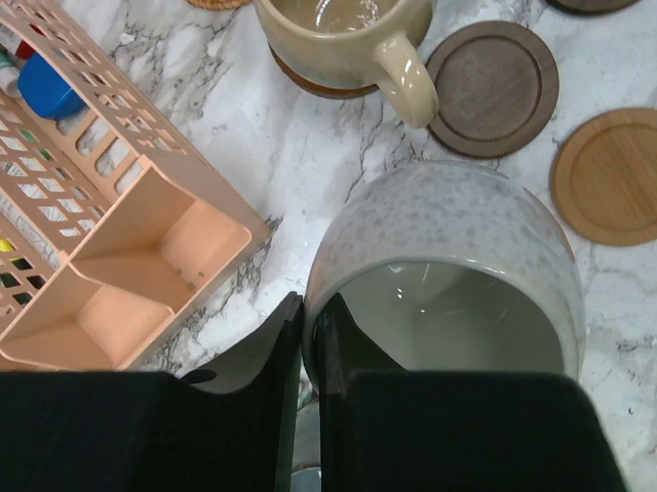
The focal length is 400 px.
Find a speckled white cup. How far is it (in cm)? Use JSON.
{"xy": [459, 214], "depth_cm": 11.0}
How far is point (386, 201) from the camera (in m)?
0.124
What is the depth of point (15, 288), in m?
0.296
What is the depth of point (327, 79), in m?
0.230
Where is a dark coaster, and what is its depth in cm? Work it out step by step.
Pixel: (494, 71)
Edge pixels: (492, 21), (495, 157)
Size in the image = √((495 - 492)² + (157 - 21)²) = 136 px
Actual size ≈ 8.8 cm
Depth = focal length · actual size / size in the image = 400 · 8.8 / 136 = 25.9 cm
